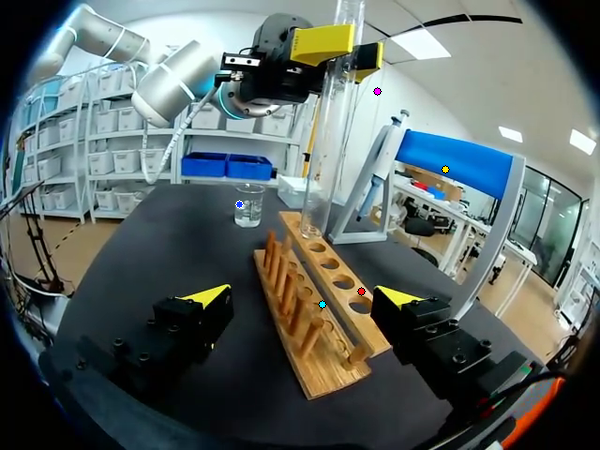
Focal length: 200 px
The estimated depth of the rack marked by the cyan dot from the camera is 0.230 meters.
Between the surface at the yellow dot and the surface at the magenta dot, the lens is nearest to the surface at the yellow dot.
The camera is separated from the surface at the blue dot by 0.396 meters.
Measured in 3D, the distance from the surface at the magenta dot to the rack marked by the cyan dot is 3.148 meters.
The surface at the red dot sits 0.160 meters from the camera.
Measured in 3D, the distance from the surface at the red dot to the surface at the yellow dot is 0.224 meters.
